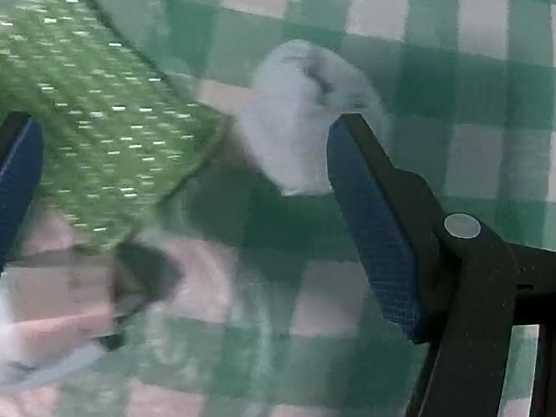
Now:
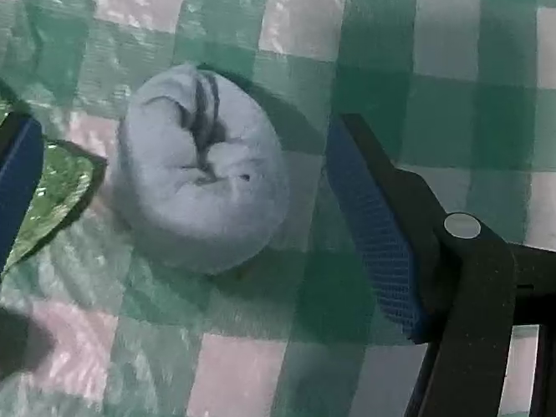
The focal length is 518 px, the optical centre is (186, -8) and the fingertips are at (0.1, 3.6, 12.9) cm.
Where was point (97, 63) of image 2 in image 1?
[223, 42]
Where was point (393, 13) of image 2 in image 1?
[442, 8]
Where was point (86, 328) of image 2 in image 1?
[211, 260]
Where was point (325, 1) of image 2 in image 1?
out of view
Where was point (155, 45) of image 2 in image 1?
[268, 28]
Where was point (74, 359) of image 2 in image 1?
[200, 288]
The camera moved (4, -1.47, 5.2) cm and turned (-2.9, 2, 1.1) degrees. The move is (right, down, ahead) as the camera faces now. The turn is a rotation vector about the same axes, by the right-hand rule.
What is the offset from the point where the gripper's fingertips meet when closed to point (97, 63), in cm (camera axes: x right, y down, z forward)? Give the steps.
In image 1: (223, 42)
Lens distortion: small
Corrected for the turn = (223, 42) rotated by (2.9, -2, -1.1) degrees = (205, 15)
Shift in x = 205 - 97 = 108 px
Pixels from centre = 205 - 186 = 19 px
Depth = (focal length * move right - pixels from centre * move ahead) / shift = (518 * 4 - 19 * 5.2) / 108 = (2072 - 98.8) / 108 = 1973.2 / 108 = 18.3 cm
Right of the camera = (x - centre x) * depth / focal length = (97 - 186) * 18.3 / 518 = -3.1 cm
Down from the camera = (y - centre y) * depth / focal length = (63 - (-8)) * 18.3 / 518 = 2.5 cm
Offset = (right, down, depth) - fingertips = (-3.1, 2.5, 18.3) - (0.1, 3.6, 12.9) = (-3.2, -1.1, 5.4) cm
Would closing now pinch that exact spot? no
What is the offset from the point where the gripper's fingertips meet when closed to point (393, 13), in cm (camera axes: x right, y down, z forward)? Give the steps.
In image 1: (442, 8)
Lens distortion: noticeable, but triangulation still works here
Corrected for the turn = (442, 8) rotated by (2.9, -2, -1.1) degrees = (420, -23)
Shift in y = -23 - 13 = -36 px
Pixels from centre = -23 - (-8) = -15 px
Depth = (focal length * move down - pixels from centre * move ahead) / shift = (518 * (-1.47) - (-15) * 5.2) / (-36) = (-761.46 - (-78)) / (-36) = -683.46 / (-36) = 19.0 cm
Right of the camera ~ 8.0 cm
Down from the camera ~ 0.8 cm
Offset = (right, down, depth) - fingertips = (8.0, 0.8, 19.0) - (0.1, 3.6, 12.9) = (7.9, -2.8, 6.1) cm
Would closing now pinch that exact spot? no
